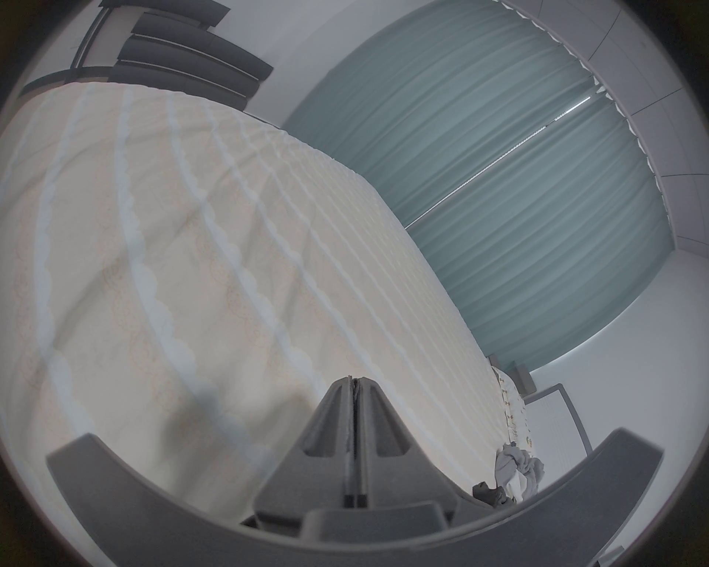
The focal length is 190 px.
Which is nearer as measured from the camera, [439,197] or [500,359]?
[439,197]

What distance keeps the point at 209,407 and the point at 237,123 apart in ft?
1.523

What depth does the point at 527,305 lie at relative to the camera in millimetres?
1163

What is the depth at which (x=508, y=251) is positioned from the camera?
3.704 feet

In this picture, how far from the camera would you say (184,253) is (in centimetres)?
12.2

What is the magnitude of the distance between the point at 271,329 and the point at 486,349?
182.0 centimetres

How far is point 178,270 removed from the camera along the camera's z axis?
0.113 m

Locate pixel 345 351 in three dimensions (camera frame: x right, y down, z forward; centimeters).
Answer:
(-1.0, 7.5, 20.8)

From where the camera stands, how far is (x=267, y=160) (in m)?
0.299

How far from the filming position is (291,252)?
22.6 cm

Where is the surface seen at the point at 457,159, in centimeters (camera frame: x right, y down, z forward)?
(73.0, -87.6, 109.6)

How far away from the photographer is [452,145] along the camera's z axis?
42.47 inches

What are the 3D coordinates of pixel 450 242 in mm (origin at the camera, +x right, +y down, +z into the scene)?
(701, -299, 1287)

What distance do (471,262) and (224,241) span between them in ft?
4.875

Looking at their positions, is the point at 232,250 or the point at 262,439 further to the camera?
the point at 232,250

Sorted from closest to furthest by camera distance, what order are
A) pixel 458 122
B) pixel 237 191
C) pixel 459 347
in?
pixel 237 191, pixel 459 347, pixel 458 122

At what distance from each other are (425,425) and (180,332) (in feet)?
1.044

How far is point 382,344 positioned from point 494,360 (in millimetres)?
1682

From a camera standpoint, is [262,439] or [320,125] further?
[320,125]

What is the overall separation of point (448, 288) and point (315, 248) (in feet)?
4.481

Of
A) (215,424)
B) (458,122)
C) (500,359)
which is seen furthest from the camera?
(500,359)

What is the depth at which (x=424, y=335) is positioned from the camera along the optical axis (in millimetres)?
413

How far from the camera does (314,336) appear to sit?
18.6 cm
